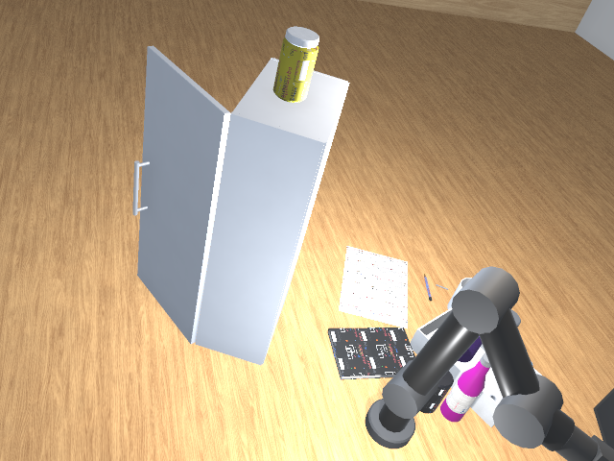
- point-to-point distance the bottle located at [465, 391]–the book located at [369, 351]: 0.3 m
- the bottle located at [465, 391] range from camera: 1.4 m
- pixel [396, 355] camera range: 1.5 m
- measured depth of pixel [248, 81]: 2.6 m
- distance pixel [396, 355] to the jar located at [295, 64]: 0.9 m
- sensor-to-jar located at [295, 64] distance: 1.0 m
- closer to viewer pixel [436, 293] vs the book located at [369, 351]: The book located at [369, 351]
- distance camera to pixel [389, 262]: 1.8 m
